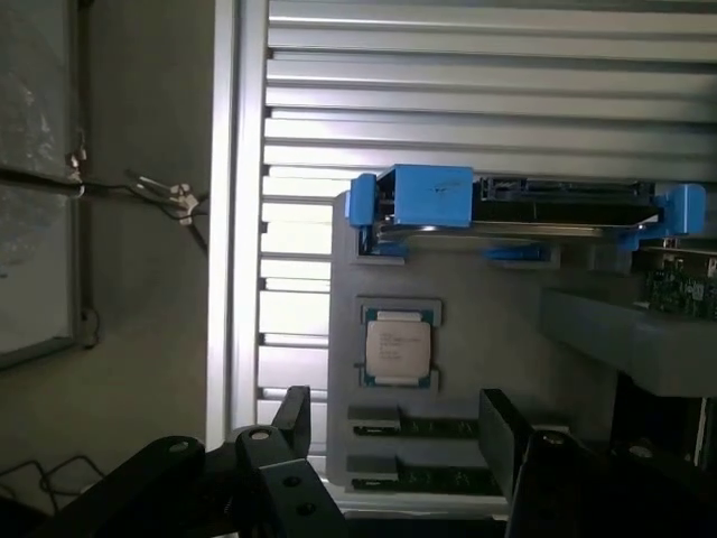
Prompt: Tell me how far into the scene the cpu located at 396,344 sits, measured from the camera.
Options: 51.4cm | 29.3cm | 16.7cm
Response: 29.3cm

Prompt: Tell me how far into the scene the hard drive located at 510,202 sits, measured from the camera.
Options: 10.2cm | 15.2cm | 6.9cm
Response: 15.2cm

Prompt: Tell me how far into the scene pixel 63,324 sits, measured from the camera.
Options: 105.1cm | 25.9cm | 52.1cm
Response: 105.1cm

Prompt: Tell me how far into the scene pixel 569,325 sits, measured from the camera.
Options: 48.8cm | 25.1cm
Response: 25.1cm

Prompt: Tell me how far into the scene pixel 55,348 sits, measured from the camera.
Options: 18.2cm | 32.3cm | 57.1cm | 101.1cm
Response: 101.1cm

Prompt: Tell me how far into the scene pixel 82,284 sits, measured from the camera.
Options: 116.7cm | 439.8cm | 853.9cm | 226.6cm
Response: 116.7cm

